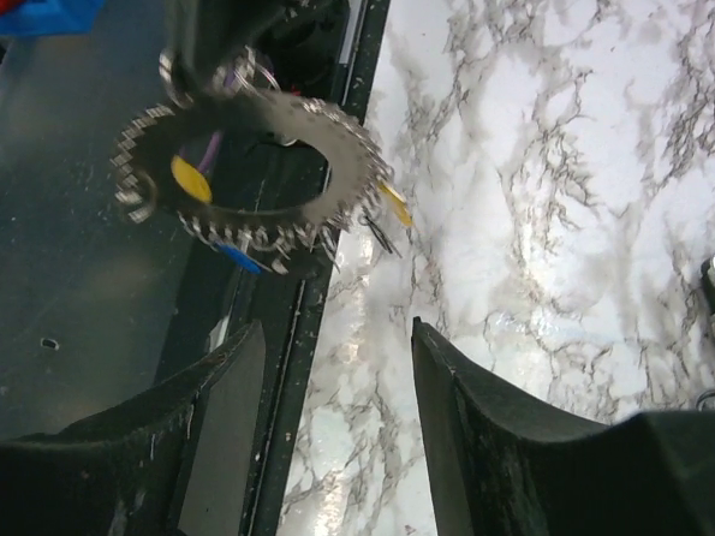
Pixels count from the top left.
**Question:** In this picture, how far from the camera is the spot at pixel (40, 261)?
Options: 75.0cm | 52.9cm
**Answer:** 52.9cm

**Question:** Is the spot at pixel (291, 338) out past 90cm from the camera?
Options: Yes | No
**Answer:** No

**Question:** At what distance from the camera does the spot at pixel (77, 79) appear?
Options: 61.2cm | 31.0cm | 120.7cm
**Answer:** 61.2cm

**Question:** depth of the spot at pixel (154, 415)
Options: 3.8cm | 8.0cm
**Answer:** 8.0cm

